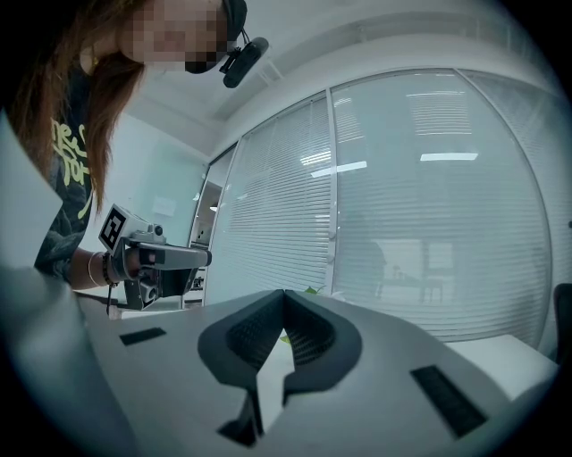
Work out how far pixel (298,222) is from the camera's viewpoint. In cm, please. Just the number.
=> 68
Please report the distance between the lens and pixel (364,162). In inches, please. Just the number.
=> 21
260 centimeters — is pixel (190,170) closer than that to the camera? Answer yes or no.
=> yes
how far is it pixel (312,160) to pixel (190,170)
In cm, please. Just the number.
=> 193
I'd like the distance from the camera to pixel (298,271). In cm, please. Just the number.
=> 62
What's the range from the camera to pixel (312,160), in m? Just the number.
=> 0.74
